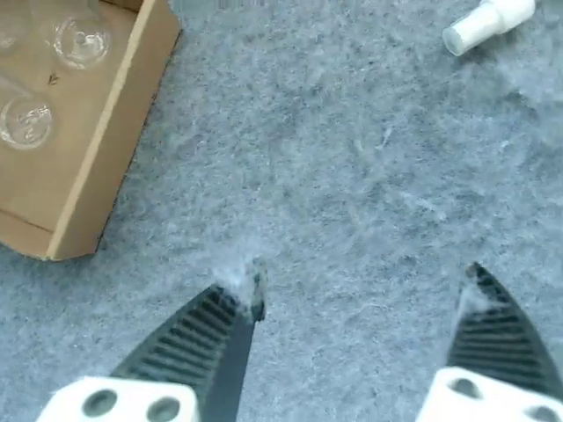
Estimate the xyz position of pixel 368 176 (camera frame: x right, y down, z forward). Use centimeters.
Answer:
(5.0, -1.9, 22.8)

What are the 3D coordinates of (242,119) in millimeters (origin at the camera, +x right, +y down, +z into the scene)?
(-23, -55, 239)

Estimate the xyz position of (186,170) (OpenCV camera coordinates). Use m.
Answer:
(-0.058, -0.024, 0.243)

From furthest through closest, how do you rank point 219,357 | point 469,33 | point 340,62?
point 340,62, point 469,33, point 219,357

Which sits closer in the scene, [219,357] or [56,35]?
[219,357]

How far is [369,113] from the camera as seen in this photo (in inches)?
9.03

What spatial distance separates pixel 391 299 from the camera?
8.84 inches

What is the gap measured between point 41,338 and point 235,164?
165 mm

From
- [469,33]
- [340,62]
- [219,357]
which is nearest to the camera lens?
[219,357]

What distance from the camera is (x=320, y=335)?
0.229 metres

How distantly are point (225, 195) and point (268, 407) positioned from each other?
0.126 meters

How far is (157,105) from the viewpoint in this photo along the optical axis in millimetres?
246

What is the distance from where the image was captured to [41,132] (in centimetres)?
25.5

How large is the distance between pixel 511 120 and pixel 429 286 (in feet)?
0.335

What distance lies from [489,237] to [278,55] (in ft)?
0.521

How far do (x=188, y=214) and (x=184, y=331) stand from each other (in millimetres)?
150

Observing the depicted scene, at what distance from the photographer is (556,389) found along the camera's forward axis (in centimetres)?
7.5

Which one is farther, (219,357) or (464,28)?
(464,28)

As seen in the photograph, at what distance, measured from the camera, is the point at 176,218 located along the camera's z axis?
0.243 meters

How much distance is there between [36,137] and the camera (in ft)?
0.837

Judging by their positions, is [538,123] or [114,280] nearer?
[538,123]

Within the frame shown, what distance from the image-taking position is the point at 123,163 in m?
0.238

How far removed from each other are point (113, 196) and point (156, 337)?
0.548 feet
